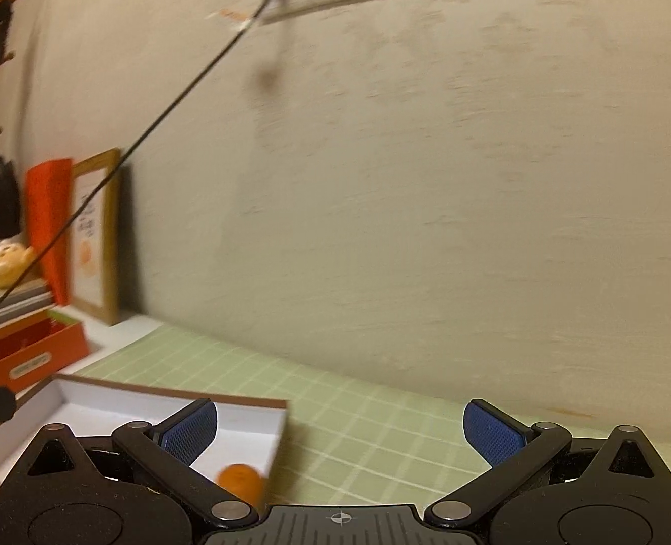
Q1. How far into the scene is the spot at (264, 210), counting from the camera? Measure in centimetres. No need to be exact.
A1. Roughly 52 centimetres.

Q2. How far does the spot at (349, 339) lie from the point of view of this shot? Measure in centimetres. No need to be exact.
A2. Its depth is about 49 centimetres.

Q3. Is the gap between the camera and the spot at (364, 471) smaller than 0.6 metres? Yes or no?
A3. yes

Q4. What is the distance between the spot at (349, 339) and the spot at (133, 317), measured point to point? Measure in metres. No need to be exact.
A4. 0.48 metres or so.

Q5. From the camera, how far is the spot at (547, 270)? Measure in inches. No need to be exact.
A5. Looks like 14 inches.

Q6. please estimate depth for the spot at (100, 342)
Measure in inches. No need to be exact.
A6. 23 inches.

